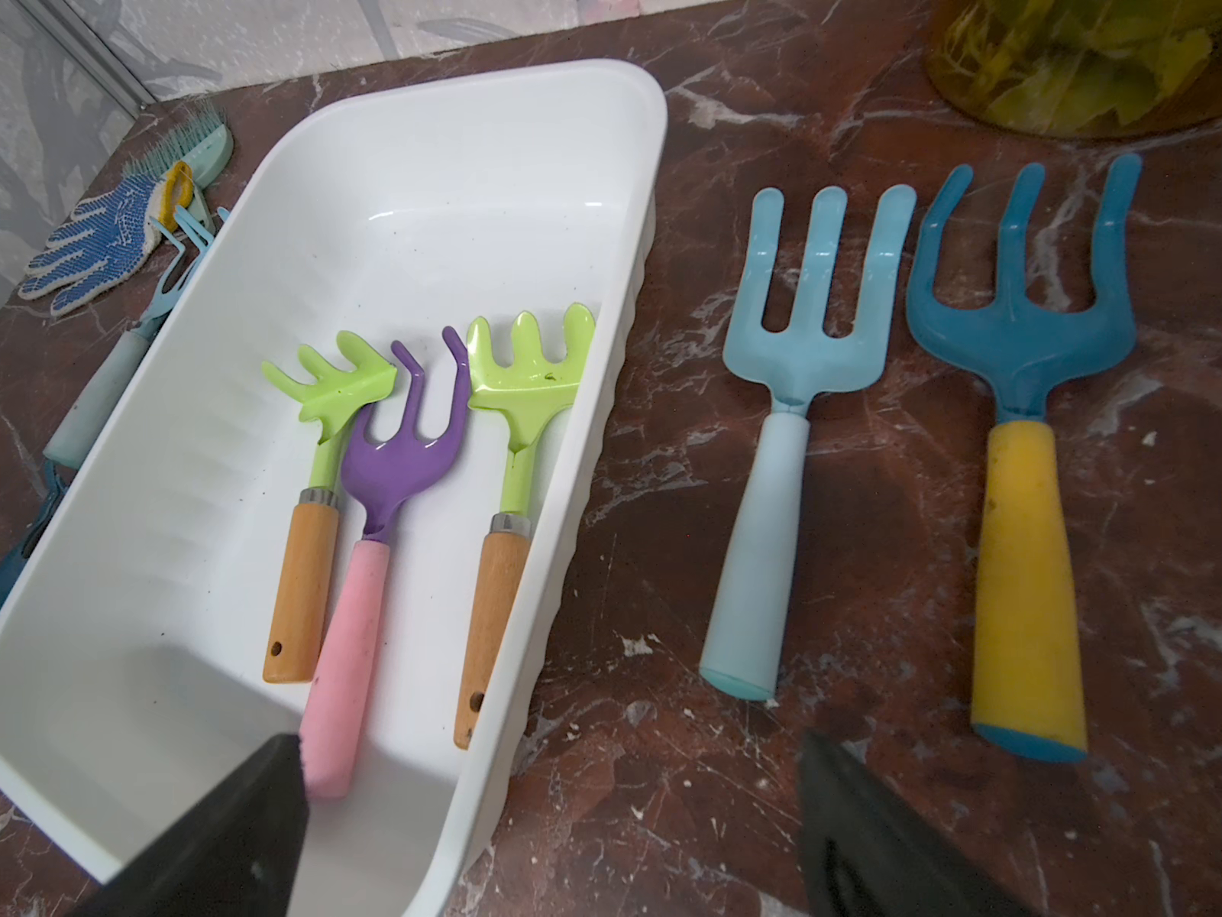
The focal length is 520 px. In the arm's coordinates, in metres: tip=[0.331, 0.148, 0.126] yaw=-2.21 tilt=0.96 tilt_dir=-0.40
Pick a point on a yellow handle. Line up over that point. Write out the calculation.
Yellow handle: pixel (1027, 641)
Where the gripper would land: (647, 746)
Error right in the picture ≈ 0.121 m
Error up in the picture ≈ 0.029 m
Picture right, in the arm's axes = (cos(yaw), sin(yaw)) = (cos(-2.21), sin(-2.21)) = (-0.597, -0.803)
Picture up, in the arm's axes = (-sin(yaw), cos(yaw)) = (0.803, -0.597)
Move = error right × picture right + error up × picture up = 0.121 × (-0.597, -0.803) + 0.029 × (0.803, -0.597) = (-0.049, -0.114) m
Target = tip + move = (0.331, 0.148) + (-0.049, -0.114) = (0.282, 0.034) m
Distance to move = √((-0.049)² + (-0.114)²) = 0.124 m
Already lined up (within 0.02 m)? 0.124 ≥ 0.02, so no
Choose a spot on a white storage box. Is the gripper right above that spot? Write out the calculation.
White storage box: pixel (447, 202)
Where the gripper would land: (647, 746)
Error right in the picture ≈ -0.105 m
Error up in the picture ≈ 0.296 m
Picture right, in the arm's axes = (cos(yaw), sin(yaw)) = (cos(-2.21), sin(-2.21)) = (-0.597, -0.803)
Picture up, in the arm's axes = (-sin(yaw), cos(yaw)) = (0.803, -0.597)
Move = error right × picture right + error up × picture up = -0.105 × (-0.597, -0.803) + 0.296 × (0.803, -0.597) = (0.300, -0.092) m
Target = tip + move = (0.331, 0.148) + (0.300, -0.092) = (0.631, 0.056) m
Distance to move = √(0.300² + (-0.092)²) = 0.314 m
Lined up (within 0.02 m)? 0.314 ≥ 0.02, so no
